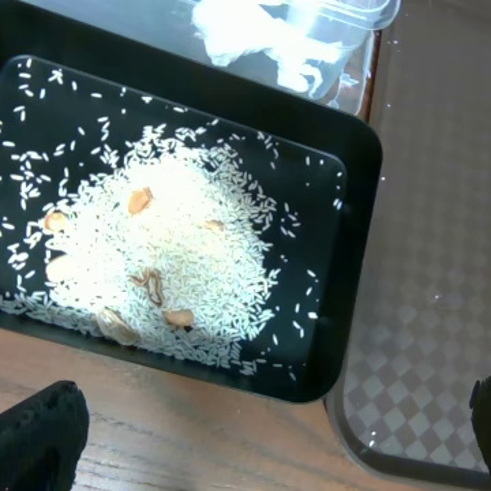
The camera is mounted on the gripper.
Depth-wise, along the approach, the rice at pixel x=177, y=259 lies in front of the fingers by 18.1 cm.
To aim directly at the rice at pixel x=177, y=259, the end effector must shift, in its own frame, down.
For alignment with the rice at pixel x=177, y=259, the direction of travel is left.
